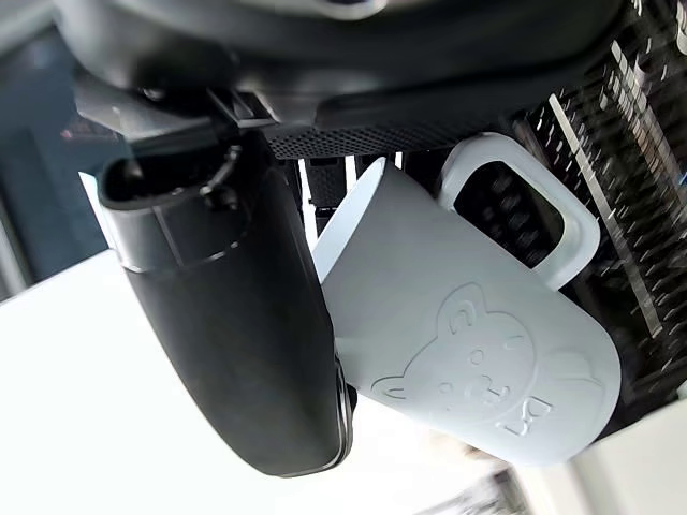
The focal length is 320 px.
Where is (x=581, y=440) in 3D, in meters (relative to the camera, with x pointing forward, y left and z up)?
(0.113, -0.085, -0.062)

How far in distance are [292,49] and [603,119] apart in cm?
53.7

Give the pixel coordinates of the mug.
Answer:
(472,354)

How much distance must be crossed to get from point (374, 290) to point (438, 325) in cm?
2.2

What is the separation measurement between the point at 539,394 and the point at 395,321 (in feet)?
0.191

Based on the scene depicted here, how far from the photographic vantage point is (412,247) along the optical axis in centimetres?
8.8

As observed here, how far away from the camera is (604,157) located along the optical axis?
416 mm

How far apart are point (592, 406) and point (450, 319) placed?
0.068m

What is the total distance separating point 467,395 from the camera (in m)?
0.101

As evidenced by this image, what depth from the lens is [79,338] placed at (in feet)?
2.634

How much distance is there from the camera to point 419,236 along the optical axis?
0.089 meters

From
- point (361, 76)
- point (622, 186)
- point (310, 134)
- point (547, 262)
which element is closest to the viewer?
point (361, 76)

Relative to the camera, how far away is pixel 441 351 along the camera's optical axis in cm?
9.4

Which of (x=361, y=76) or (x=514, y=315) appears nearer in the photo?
(x=361, y=76)

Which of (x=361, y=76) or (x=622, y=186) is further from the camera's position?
(x=622, y=186)

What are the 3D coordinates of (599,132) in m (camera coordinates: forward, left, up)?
(0.418, -0.337, 0.176)

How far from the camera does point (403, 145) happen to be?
0.082 meters

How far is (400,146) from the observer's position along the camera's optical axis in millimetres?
82
